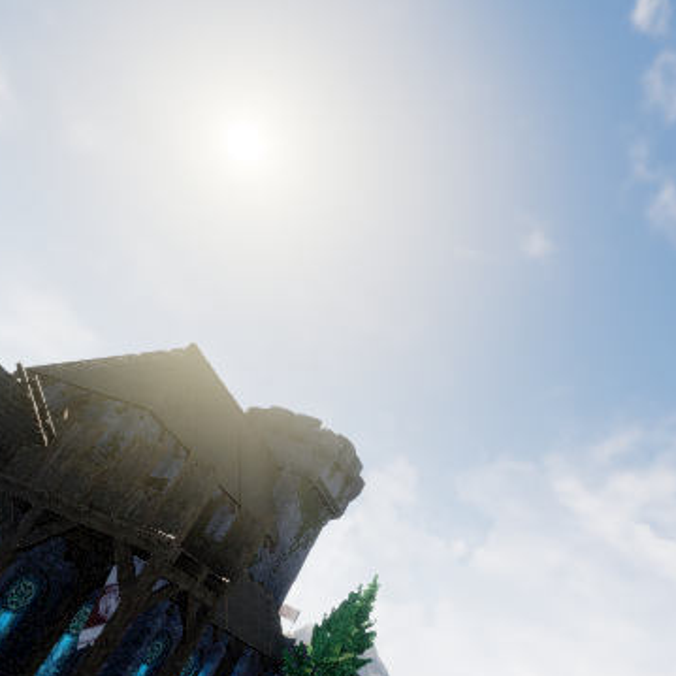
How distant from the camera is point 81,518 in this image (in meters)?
15.4

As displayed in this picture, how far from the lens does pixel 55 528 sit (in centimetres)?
1545

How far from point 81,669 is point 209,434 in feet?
63.5

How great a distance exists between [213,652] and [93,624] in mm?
14788

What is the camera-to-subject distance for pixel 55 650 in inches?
834

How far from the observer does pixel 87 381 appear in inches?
1137

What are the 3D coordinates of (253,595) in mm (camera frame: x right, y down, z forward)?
(-4701, 14780, 33300)

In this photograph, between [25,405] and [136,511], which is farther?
[25,405]

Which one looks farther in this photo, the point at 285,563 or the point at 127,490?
the point at 285,563

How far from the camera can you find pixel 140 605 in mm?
13659

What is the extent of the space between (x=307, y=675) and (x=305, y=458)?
13.6 meters

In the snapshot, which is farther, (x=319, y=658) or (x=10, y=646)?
(x=319, y=658)

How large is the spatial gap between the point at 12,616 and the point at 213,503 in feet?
24.8

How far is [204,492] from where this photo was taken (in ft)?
49.0

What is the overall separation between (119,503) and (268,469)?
2497 centimetres

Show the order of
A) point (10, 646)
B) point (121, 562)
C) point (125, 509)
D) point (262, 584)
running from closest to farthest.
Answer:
point (121, 562) < point (125, 509) < point (10, 646) < point (262, 584)

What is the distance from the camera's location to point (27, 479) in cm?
1663

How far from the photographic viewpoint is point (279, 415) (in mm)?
42924

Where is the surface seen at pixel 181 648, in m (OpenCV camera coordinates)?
(-4.03, 8.21, 15.47)

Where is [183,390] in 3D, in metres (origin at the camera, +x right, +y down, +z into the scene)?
(-7.16, 2.91, 30.47)

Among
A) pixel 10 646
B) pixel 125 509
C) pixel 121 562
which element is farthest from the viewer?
pixel 10 646

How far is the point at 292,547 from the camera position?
40.3m

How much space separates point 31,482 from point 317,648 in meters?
21.6
